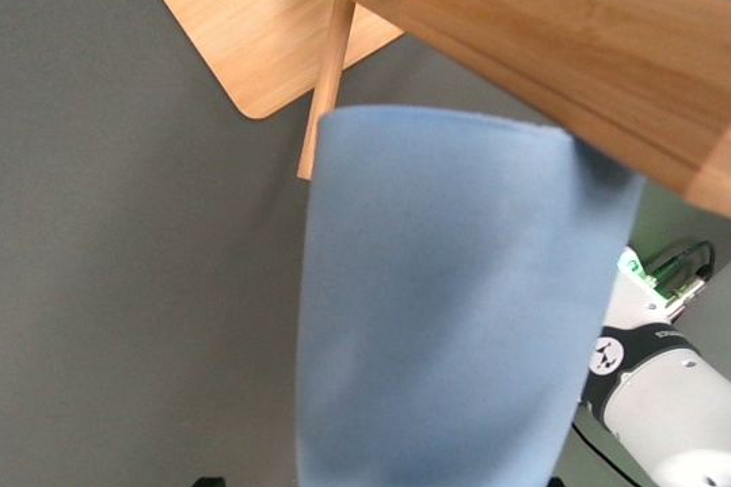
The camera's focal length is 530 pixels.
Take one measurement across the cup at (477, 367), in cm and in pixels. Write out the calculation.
Physical size ≈ 6.4 cm
Edges: (297, 343), (583, 382)
Apparent size = √((583 − 297)² + (382 − 343)²) = 289 px
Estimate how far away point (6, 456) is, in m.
0.462
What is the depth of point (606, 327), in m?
0.516
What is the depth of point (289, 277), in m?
0.459
